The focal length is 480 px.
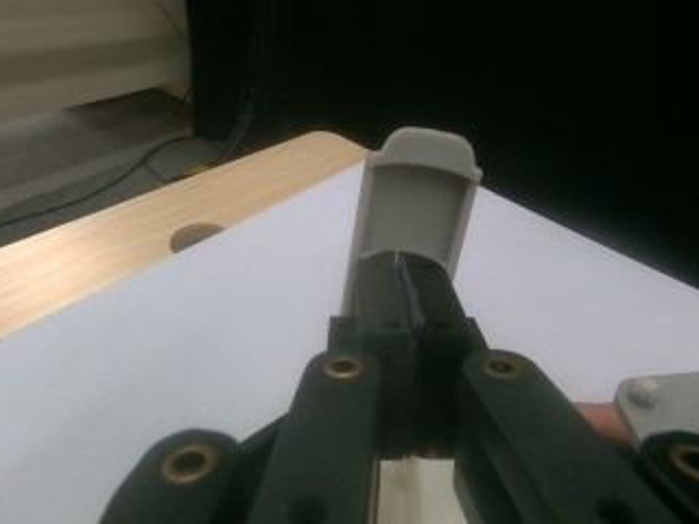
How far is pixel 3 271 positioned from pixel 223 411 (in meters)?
0.204

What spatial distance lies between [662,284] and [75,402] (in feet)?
1.456

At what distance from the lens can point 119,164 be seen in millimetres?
1567

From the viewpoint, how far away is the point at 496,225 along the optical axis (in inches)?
17.07

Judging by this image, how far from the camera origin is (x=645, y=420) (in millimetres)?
98

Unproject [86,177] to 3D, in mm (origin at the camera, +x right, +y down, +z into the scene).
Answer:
(-833, -266, 1492)

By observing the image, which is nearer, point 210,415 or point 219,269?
point 210,415

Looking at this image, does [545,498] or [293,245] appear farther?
[293,245]

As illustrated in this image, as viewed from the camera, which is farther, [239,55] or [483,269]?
[239,55]

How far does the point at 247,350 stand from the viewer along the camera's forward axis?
0.932ft

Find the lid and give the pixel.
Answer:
(416, 208)

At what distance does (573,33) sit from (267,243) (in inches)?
21.96

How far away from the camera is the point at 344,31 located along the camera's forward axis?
3.176ft

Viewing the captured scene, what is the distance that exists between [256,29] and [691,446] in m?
1.303

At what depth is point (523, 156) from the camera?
77.0 centimetres

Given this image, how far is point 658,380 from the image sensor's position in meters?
0.103

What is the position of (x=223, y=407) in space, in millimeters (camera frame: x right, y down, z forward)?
(-67, 78, 254)

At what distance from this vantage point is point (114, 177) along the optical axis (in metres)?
1.517
